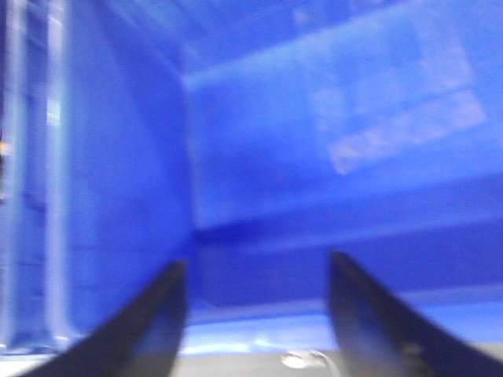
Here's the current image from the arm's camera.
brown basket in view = 0
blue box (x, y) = (x=314, y=157)
